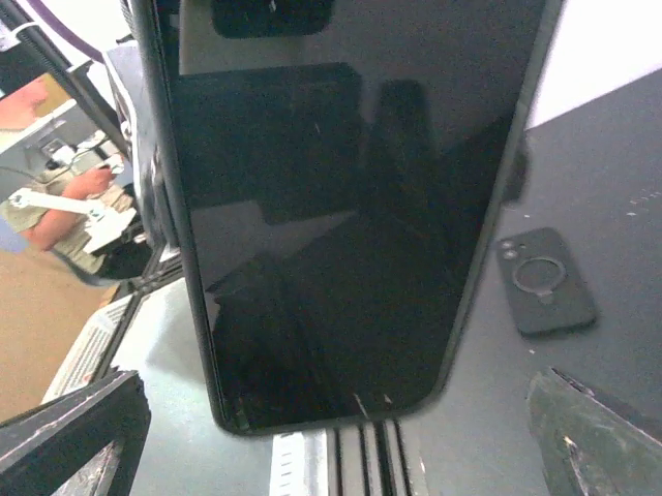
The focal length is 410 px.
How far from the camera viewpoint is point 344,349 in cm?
11.3

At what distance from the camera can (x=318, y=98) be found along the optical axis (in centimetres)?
7.8

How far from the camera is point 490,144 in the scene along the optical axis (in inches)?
3.54

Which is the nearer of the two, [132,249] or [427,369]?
[427,369]

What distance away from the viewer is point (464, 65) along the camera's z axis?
0.079 m

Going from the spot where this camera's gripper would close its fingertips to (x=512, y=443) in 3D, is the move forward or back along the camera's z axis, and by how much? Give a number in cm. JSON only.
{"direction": "forward", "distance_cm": 26.1}

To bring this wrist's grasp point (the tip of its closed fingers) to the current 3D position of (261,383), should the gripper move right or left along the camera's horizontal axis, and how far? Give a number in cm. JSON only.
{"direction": "left", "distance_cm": 2.1}

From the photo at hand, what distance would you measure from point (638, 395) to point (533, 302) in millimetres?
124

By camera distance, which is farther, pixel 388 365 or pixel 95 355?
pixel 95 355

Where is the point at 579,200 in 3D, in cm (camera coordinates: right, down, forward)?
(32.7, -6.3, 51.8)

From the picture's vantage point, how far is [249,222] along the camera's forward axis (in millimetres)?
90

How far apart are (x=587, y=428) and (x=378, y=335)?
0.052 meters

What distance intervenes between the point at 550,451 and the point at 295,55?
0.314ft

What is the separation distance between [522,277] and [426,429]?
0.666ft

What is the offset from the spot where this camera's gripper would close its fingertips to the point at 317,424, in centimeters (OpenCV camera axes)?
(-0.6, 2.1, 3.0)

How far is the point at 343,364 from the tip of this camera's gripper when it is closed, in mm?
20

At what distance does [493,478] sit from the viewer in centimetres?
34.5

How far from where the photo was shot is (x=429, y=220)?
0.098 m

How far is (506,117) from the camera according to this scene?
8.7cm

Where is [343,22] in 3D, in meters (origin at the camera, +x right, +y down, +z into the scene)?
(0.003, -0.040, 0.071)

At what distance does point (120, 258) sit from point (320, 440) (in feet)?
3.936

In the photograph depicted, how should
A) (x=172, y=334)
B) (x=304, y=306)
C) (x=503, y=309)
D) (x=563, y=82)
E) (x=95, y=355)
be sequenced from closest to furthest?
(x=304, y=306) < (x=503, y=309) < (x=563, y=82) < (x=172, y=334) < (x=95, y=355)

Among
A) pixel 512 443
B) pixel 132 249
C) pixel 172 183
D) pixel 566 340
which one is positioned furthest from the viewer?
pixel 132 249

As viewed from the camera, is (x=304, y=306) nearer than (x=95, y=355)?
Yes

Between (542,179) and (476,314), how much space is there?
249 millimetres

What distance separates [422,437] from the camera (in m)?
0.401

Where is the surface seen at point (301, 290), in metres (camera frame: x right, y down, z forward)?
(-0.006, 0.010, 0.102)
